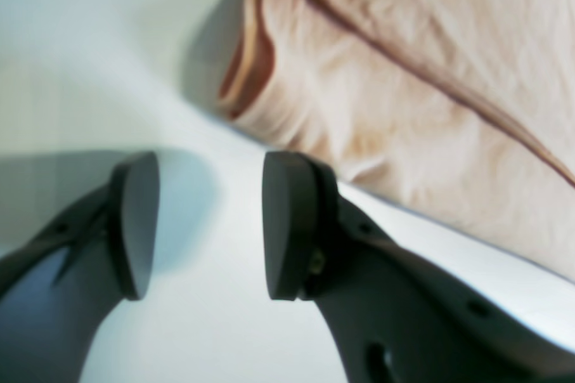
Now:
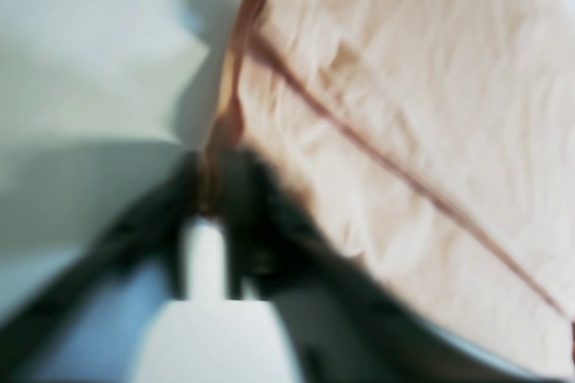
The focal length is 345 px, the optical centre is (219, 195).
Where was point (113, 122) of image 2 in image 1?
[146, 48]
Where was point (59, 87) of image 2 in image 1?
[97, 19]
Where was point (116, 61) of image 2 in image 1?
out of view
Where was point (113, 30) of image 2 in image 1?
out of view
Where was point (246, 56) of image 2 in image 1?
out of view
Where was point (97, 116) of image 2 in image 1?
[132, 43]
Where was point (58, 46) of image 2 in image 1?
out of view
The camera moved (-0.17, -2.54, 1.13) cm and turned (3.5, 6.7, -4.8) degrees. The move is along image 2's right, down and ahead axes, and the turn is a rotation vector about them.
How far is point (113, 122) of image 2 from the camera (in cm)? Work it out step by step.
In image 1: (146, 48)
Lens distortion: small
With the camera's turn undone = (146, 48) rotated by (-3.5, -6.7, 4.8) degrees = (117, 61)
Parallax in y = 61 - 122 = -61 px
Pixels from centre = 61 - 195 = -134 px
Depth = (focal length * move down - pixels from centre * move ahead) / parallax = (345 * (-2.54) - (-134) * 1.13) / (-61) = (-876.3 - (-151.42)) / (-61) = -724.88 / (-61) = 11.9 cm
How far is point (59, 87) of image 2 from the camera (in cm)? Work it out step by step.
In image 1: (97, 19)
Lens distortion: small
With the camera's turn undone = (97, 19) rotated by (-3.5, -6.7, 4.8) degrees = (69, 26)
Parallax in y = 26 - 87 = -61 px
Pixels from centre = 26 - 195 = -169 px
Depth = (focal length * move down - pixels from centre * move ahead) / parallax = (345 * (-2.54) - (-169) * 1.13) / (-61) = (-876.3 - (-190.97)) / (-61) = -685.33 / (-61) = 11.2 cm
